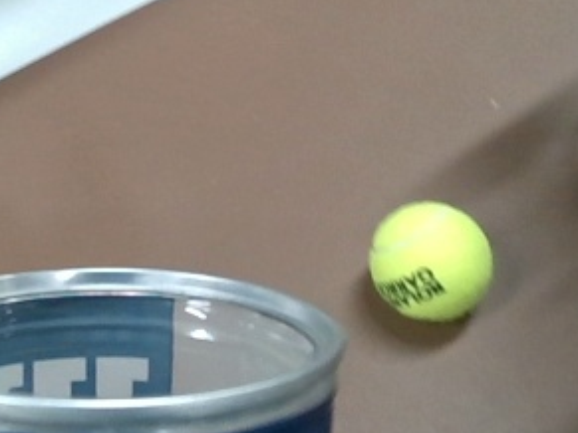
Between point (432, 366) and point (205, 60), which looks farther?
point (205, 60)

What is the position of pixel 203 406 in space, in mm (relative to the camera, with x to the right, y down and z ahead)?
(-10, 22, 89)

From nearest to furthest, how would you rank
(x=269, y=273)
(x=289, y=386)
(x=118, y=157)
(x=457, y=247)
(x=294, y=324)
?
(x=289, y=386) < (x=294, y=324) < (x=457, y=247) < (x=269, y=273) < (x=118, y=157)

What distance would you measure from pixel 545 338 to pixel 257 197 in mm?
201

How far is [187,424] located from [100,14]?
0.64 metres

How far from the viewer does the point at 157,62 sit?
0.62 m

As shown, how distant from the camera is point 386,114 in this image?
58.4 centimetres

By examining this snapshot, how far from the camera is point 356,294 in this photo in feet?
1.64

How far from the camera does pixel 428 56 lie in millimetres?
615

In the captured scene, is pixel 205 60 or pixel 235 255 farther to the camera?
pixel 205 60

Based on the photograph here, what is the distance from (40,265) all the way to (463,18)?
383 mm

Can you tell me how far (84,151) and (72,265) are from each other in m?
0.10

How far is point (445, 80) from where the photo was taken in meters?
0.60

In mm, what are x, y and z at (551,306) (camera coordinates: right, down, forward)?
(155, 54, 495)

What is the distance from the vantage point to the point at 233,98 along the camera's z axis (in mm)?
596

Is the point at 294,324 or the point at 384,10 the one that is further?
the point at 384,10

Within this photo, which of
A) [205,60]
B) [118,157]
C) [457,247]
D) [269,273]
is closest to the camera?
[457,247]

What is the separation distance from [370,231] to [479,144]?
10.7 cm

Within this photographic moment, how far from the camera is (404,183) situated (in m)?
0.55

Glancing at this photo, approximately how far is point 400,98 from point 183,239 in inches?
7.78

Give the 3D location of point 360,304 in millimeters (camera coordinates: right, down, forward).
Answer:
(43, 55, 497)

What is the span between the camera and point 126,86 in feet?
1.98

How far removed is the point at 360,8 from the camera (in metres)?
0.65
